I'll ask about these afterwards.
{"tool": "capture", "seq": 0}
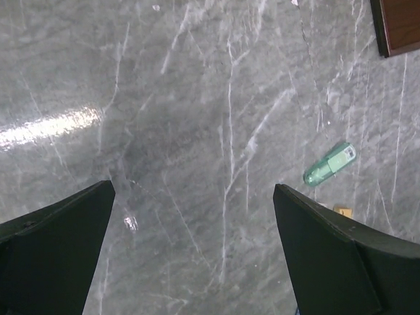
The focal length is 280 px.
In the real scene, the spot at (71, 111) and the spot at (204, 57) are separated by 148mm, point to point.
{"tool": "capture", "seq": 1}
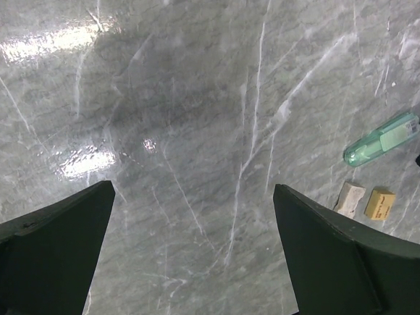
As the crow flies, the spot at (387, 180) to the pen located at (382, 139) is 66mm.
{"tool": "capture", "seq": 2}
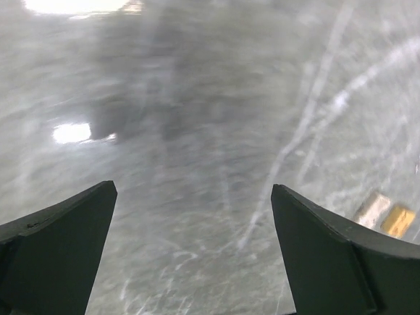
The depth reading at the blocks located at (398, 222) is 313mm.
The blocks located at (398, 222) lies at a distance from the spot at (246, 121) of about 219mm.
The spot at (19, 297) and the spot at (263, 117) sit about 200mm from each other.
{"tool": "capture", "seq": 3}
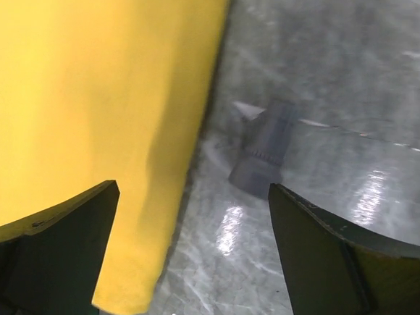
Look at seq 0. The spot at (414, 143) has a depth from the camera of 449mm.
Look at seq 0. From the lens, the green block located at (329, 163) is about 370mm away.
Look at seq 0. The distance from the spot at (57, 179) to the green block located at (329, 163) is 317mm.
